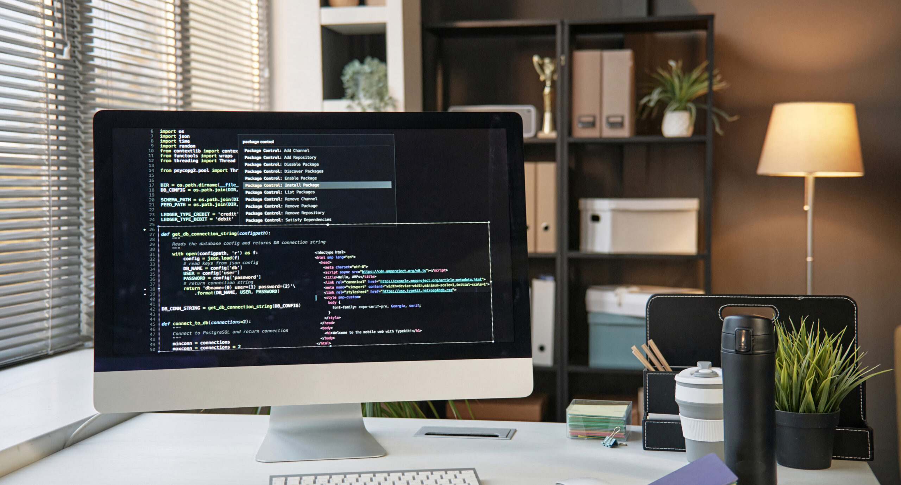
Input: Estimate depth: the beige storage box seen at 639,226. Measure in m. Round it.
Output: Close to 3.0m.
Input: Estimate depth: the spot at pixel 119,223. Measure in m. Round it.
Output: Close to 1.5m.
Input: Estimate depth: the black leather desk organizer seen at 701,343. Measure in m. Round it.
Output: Close to 1.6m.
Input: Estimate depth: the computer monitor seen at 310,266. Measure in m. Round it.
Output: Close to 1.5m.
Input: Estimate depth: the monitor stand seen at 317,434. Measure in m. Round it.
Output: Close to 1.6m.
